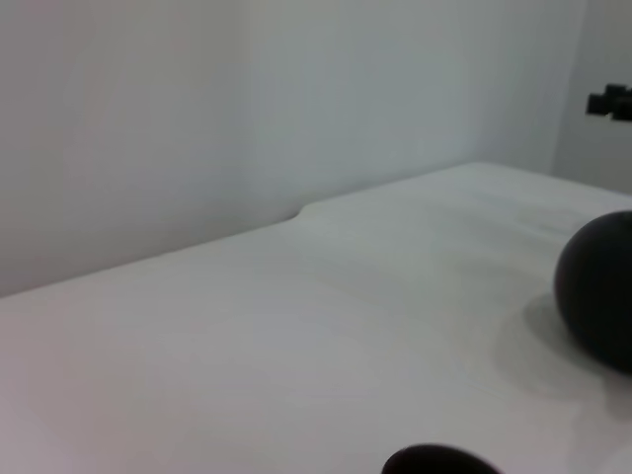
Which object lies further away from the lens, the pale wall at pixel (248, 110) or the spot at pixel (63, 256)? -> The pale wall at pixel (248, 110).
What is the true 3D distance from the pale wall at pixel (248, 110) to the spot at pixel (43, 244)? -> ~20.8 centimetres.
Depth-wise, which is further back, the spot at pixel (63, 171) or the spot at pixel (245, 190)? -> The spot at pixel (245, 190).
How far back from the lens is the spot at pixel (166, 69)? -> ~47.3 centimetres.
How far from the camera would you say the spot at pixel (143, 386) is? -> ~32.8 centimetres.
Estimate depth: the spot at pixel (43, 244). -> ~45.3 centimetres.
